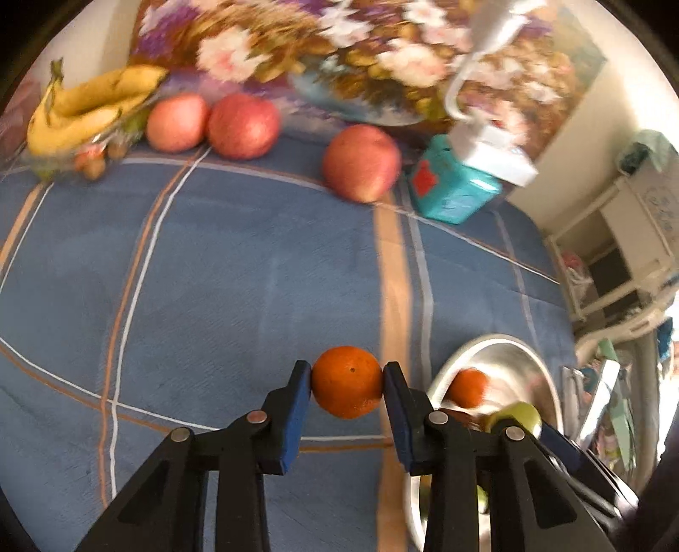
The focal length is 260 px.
I'm trying to tell which is farther from the camera, the steel bowl at (x=501, y=344) or the orange tangerine at (x=347, y=381).
the steel bowl
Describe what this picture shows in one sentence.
A black two-fingered gripper holds a small orange fruit over a table with a blue cloth, with bananas, other fruit, a metal bowl and a teal box around it.
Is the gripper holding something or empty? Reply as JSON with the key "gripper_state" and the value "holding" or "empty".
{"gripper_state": "holding"}
Give the depth of the spot at pixel (x=403, y=106) relative to the camera.
around 0.239 meters
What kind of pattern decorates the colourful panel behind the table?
Painted flowers
